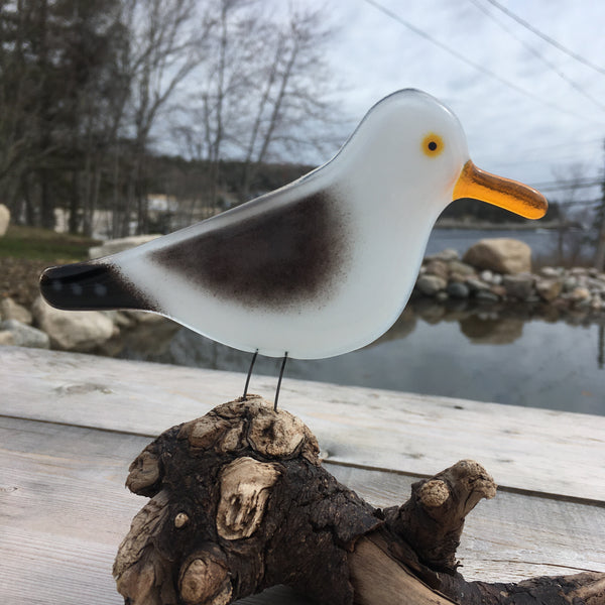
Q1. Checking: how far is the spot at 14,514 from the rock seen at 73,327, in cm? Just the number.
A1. 253.9

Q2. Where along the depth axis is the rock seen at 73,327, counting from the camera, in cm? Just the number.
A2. 352.1

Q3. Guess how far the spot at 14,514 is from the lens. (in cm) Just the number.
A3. 109.7

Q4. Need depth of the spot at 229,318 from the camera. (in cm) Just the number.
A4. 96.9

